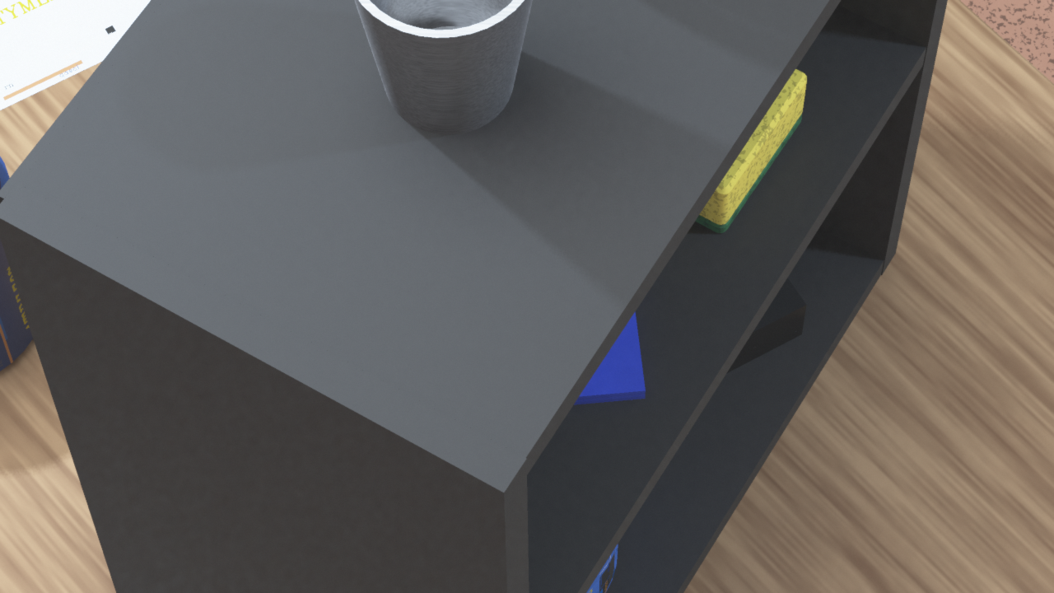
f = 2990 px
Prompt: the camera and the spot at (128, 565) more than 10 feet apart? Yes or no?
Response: no

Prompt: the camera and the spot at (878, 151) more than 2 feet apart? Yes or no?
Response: yes

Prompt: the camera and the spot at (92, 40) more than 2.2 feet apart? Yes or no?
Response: yes

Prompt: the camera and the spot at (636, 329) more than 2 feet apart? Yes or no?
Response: yes

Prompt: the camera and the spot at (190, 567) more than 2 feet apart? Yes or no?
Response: yes

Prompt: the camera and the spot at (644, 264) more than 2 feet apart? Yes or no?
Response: yes

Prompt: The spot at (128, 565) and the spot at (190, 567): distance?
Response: 0.2 feet

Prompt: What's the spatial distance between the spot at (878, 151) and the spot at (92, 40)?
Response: 1.4 feet

